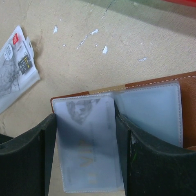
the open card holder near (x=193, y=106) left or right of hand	right
